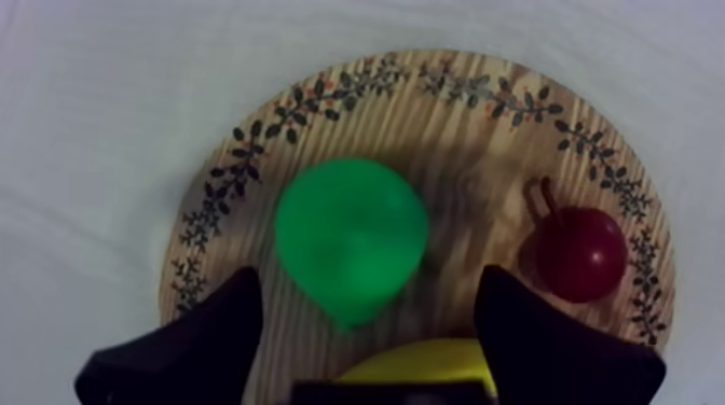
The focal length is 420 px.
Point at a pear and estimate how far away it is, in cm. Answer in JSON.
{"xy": [351, 237], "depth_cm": 17.1}
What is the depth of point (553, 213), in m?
0.203
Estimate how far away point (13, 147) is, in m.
0.242
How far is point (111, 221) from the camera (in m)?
0.241
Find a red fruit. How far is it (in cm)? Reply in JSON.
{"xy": [577, 253], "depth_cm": 18.5}
